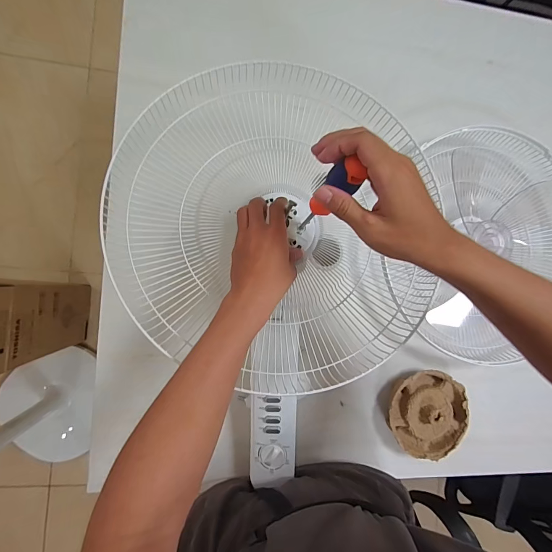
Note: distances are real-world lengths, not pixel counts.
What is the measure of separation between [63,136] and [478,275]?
146.5cm

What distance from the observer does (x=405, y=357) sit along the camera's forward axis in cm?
65.9

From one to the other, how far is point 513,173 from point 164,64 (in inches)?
29.63

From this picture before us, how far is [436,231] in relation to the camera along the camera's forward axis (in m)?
0.285

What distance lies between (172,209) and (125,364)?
0.301 meters

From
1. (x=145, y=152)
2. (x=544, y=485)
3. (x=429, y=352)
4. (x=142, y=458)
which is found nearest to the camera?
(x=142, y=458)

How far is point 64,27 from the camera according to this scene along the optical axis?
3.815 ft

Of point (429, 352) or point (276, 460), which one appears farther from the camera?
point (429, 352)

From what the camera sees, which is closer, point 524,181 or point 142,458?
point 142,458

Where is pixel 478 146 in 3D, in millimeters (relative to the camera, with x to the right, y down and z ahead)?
(402, -257, 652)

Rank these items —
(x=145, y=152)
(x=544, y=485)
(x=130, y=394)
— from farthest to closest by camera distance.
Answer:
(x=544, y=485)
(x=130, y=394)
(x=145, y=152)

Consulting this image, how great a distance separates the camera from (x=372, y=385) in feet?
2.111

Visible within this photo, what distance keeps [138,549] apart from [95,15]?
1.594 meters

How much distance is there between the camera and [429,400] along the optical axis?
2.085ft

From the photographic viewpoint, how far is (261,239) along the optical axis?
1.258ft

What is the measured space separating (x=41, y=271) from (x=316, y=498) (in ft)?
4.228

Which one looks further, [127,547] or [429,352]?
[429,352]

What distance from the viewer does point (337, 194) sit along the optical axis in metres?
0.297

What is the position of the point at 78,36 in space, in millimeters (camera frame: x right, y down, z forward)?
(-712, -864, 1186)

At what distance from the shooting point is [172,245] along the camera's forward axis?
0.441 meters

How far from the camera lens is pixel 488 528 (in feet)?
2.970

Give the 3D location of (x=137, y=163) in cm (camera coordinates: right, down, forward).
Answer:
(-18.1, -14.7, 43.0)

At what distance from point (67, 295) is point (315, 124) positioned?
0.944 metres
